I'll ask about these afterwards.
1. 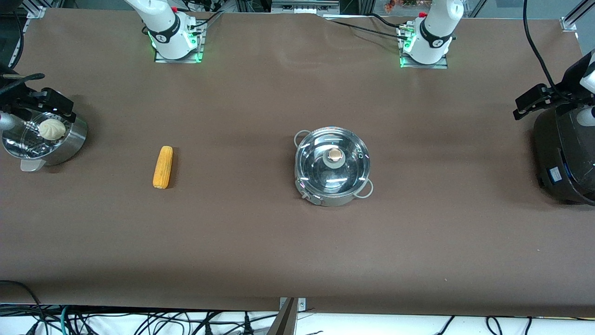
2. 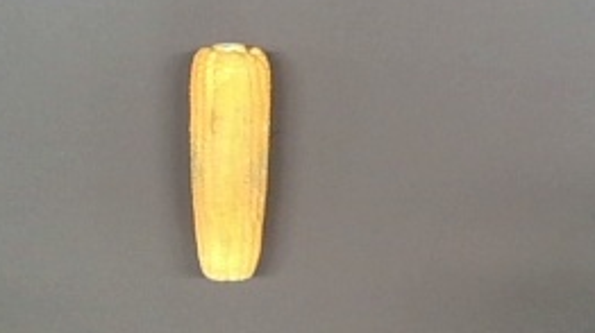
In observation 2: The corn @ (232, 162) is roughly 5.2 centimeters across.
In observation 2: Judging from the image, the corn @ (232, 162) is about 15.6 centimeters long.
